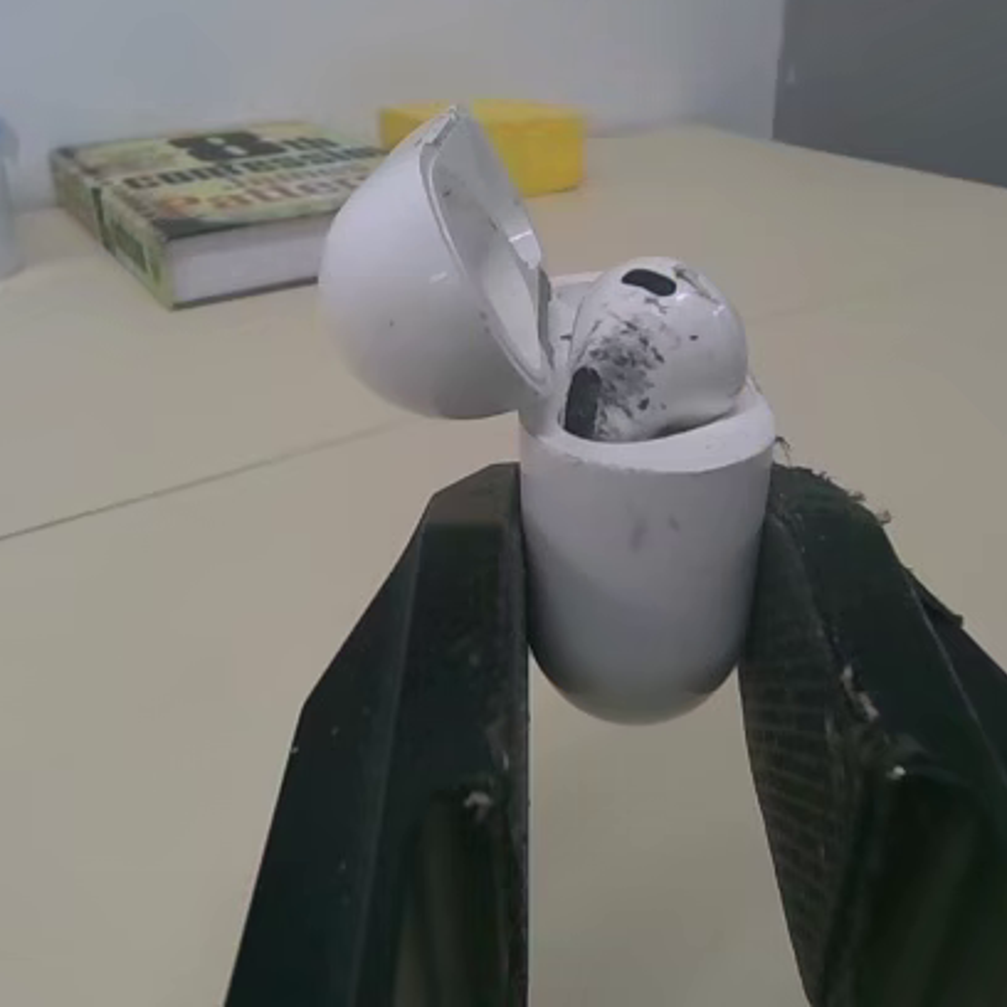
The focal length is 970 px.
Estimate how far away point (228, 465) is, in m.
0.30
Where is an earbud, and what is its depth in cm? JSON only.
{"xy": [660, 366], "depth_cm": 7.2}
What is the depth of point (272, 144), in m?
0.58
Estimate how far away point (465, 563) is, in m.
0.07
